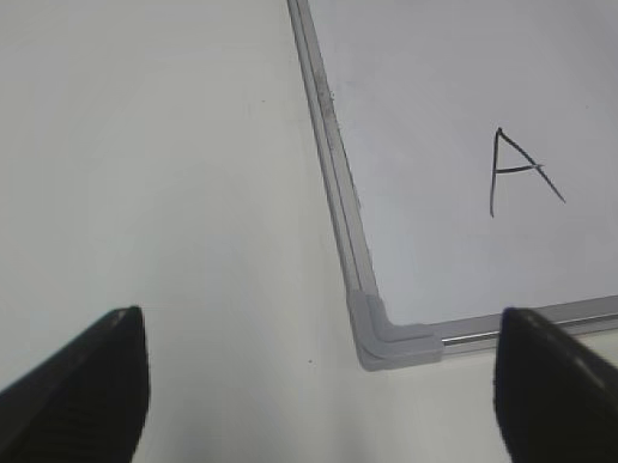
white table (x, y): (132, 168)
